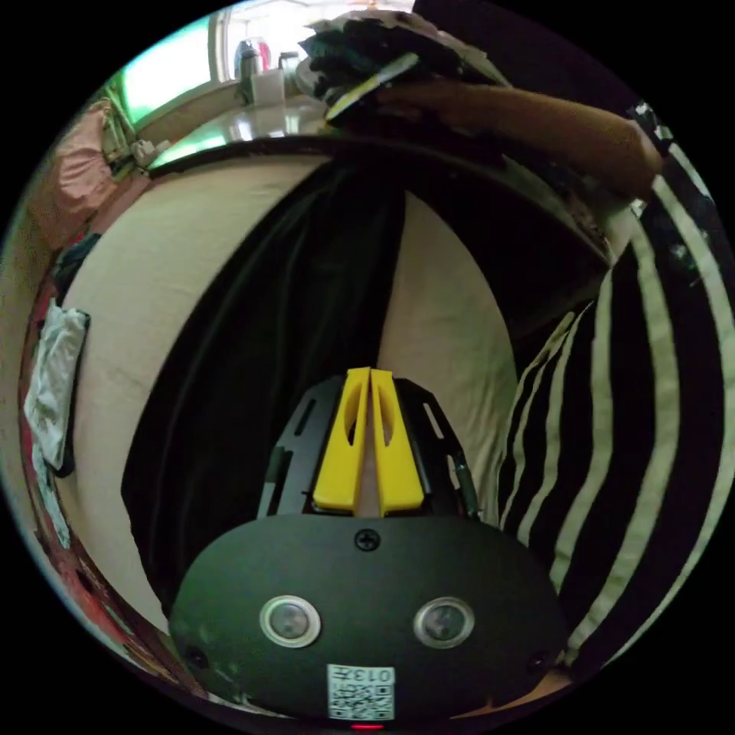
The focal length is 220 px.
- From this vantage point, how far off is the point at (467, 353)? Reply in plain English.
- 292 millimeters from the camera.
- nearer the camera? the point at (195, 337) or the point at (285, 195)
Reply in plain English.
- Going with the point at (195, 337).
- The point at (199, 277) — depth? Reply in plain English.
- I'd estimate 261 millimeters.
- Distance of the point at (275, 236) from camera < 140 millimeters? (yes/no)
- no
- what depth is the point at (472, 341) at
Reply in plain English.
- 297 millimeters.
